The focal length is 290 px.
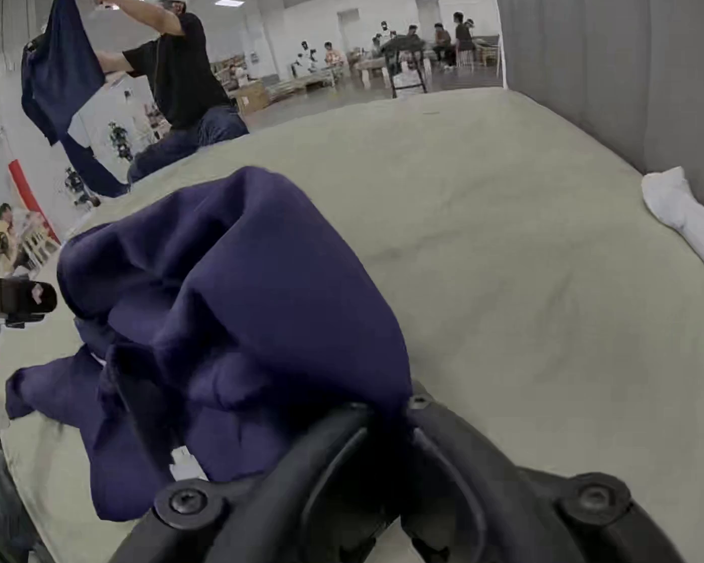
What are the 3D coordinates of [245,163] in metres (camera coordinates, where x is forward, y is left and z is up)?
(0.581, 0.244, 0.256)

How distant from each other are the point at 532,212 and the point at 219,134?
121.1 centimetres

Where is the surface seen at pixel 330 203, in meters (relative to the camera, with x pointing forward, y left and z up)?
(0.335, 0.027, 0.092)

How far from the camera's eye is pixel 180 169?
0.82 m

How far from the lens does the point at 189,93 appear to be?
1.04m

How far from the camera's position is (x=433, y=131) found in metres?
0.45

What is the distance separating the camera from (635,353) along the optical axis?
0.13 meters

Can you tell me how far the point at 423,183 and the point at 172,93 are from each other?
4.638 ft

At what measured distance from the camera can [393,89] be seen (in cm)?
242.1

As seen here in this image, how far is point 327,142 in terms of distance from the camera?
533 mm

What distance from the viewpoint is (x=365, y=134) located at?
20.26 inches

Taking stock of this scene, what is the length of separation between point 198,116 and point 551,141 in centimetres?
145.2

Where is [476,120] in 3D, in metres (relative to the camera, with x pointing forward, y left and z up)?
(0.457, -0.234, 0.310)

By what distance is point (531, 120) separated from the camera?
1.361ft

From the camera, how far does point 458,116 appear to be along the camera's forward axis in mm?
502
